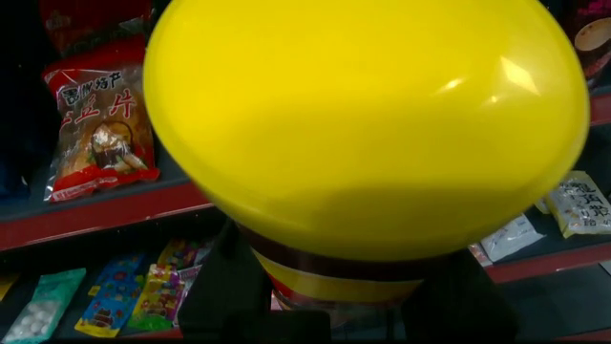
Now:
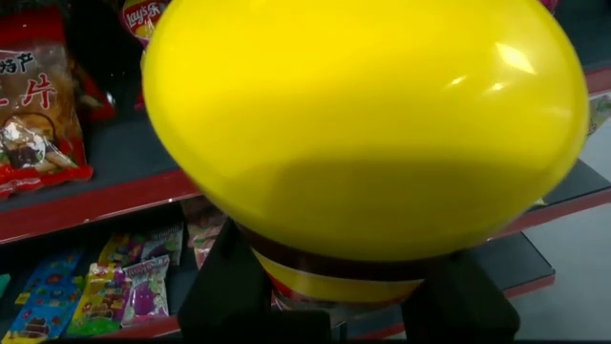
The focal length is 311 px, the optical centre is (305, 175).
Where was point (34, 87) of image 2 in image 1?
[119, 100]
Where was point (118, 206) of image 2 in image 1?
[178, 205]
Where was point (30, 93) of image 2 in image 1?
[116, 105]
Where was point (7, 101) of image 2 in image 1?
[98, 112]
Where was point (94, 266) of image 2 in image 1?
[153, 266]
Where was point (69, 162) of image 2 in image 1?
[140, 164]
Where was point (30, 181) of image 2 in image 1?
[109, 179]
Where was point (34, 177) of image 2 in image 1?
[113, 176]
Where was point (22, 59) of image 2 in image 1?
[112, 77]
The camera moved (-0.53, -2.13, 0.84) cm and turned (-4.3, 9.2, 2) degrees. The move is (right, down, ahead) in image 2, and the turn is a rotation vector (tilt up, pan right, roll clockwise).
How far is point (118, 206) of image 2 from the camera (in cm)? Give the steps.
Same point in image 1: (178, 205)
Lens distortion: small
Corrected for the turn = (178, 205) rotated by (4.3, -9.2, -2) degrees = (117, 189)
Shift in y = 189 - 206 = -17 px
Pixels from centre = 189 - 175 = 14 px
Depth = (focal length · move down - pixels from centre · move ahead) / shift = (311 · (-2.13) - 14 · 0.84) / (-17) = (-662.43 - 11.76) / (-17) = -674.19 / (-17) = 39.7 cm
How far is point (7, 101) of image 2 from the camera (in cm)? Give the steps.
Same point in image 1: (98, 112)
Lens distortion: small
Corrected for the turn = (98, 112) rotated by (4.3, -9.2, -2) degrees = (8, 86)
Shift in y = 86 - 101 = -15 px
Pixels from centre = 86 - 175 = -89 px
Depth = (focal length · move down - pixels from centre · move ahead) / shift = (311 · (-2.13) - (-89) · 0.84) / (-15) = (-662.43 - (-74.76)) / (-15) = -587.67 / (-15) = 39.2 cm
